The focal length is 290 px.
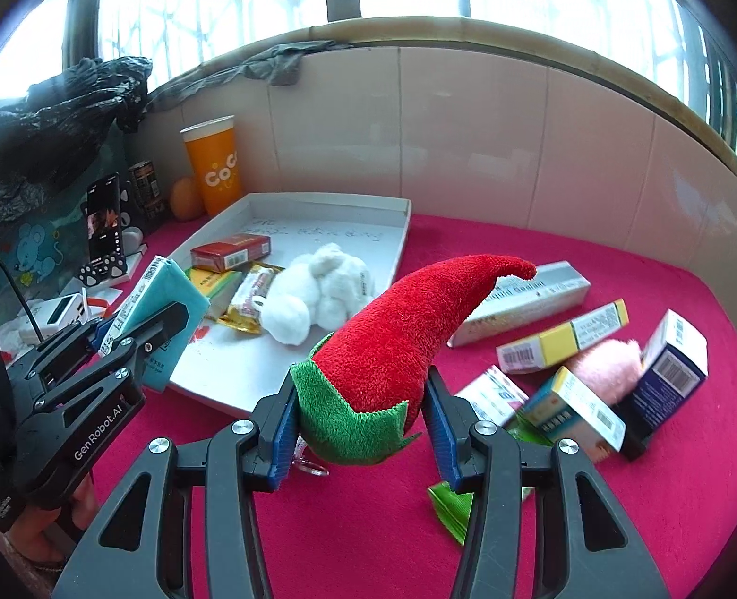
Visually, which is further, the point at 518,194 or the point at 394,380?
the point at 518,194

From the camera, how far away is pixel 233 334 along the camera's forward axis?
242 mm

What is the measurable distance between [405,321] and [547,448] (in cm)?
6.7

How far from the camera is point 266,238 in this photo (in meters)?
0.323

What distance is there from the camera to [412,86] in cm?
30.2

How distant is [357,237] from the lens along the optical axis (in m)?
0.359

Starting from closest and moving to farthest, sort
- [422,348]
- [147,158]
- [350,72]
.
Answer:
[422,348]
[350,72]
[147,158]

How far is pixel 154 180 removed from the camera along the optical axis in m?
0.410

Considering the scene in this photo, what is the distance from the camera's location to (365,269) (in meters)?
0.224

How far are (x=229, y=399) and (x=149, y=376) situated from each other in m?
0.070

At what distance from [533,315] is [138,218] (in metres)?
0.552

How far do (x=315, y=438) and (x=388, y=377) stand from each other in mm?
32

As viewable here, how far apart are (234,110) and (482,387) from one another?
1.634ft

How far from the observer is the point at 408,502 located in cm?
13.9

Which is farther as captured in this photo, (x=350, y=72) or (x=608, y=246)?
(x=608, y=246)

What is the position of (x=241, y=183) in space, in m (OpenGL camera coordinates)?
(-0.202, 0.188, -0.411)

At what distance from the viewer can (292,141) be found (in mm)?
386

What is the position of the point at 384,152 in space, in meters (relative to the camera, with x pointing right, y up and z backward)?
(0.023, 0.205, -0.372)

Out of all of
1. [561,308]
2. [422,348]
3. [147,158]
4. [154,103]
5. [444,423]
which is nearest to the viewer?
[444,423]

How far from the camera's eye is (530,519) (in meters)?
0.118

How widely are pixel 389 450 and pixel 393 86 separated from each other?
39.6 cm

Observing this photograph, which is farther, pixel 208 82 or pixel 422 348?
pixel 208 82

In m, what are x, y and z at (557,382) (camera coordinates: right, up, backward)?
(0.113, -0.048, -0.142)
